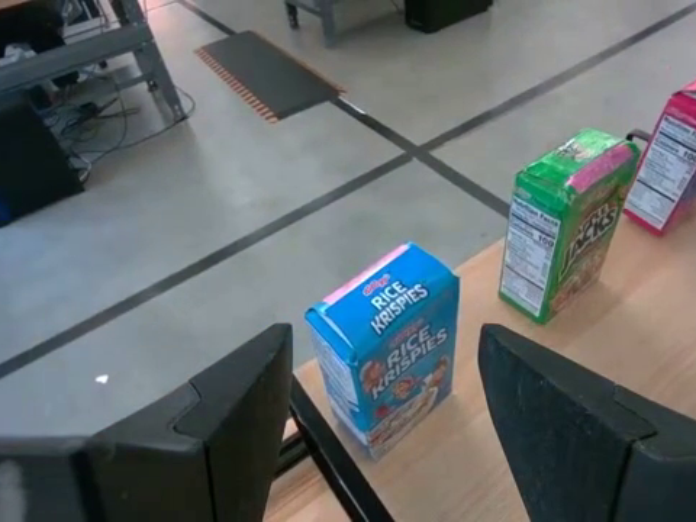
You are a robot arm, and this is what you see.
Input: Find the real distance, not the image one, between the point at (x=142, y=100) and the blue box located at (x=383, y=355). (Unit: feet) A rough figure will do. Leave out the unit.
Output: 11
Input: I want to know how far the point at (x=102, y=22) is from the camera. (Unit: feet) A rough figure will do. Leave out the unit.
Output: 11
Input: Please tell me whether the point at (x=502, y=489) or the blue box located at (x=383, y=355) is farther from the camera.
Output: point at (x=502, y=489)
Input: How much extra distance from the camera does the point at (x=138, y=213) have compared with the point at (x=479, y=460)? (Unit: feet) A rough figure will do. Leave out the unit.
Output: 6
